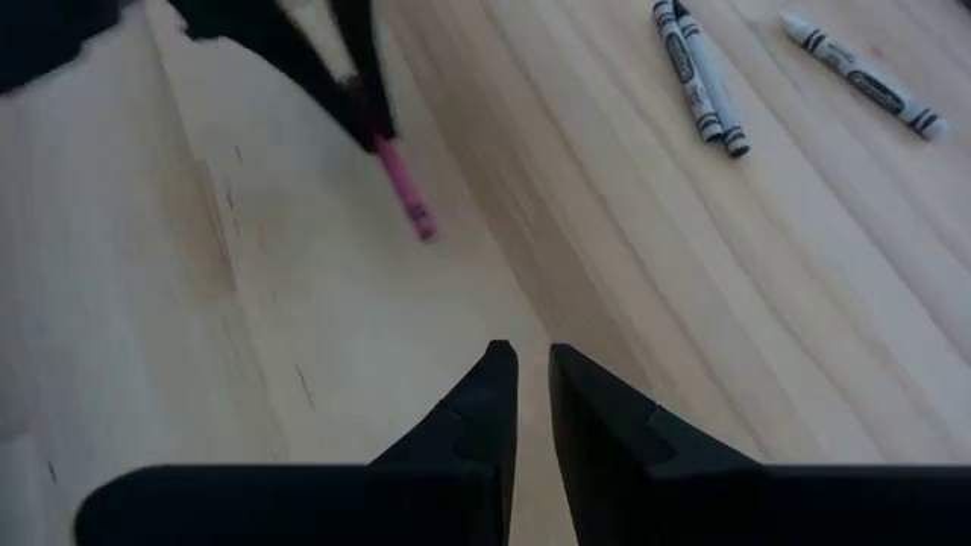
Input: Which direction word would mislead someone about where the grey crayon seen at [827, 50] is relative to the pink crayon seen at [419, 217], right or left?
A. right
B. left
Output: B
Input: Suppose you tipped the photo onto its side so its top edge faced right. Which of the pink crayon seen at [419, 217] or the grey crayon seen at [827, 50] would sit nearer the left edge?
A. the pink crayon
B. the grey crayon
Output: A
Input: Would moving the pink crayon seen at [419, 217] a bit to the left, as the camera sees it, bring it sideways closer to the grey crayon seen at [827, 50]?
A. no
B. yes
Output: A
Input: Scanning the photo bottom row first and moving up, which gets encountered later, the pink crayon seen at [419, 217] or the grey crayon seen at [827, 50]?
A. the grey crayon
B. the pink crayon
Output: A
